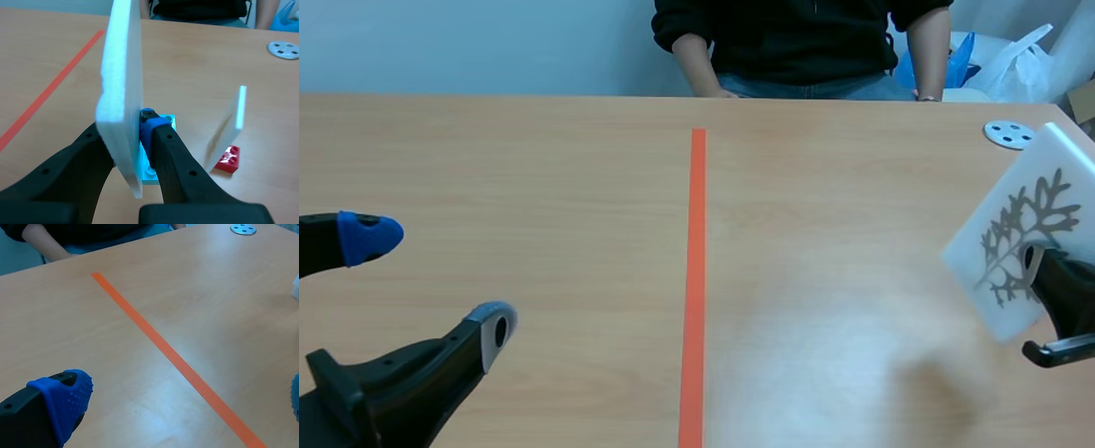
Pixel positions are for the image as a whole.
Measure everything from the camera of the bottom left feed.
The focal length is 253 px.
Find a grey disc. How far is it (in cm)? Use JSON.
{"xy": [243, 229], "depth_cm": 74.0}
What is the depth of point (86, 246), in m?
0.88
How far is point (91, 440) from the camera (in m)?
0.32
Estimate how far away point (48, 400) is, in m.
0.09
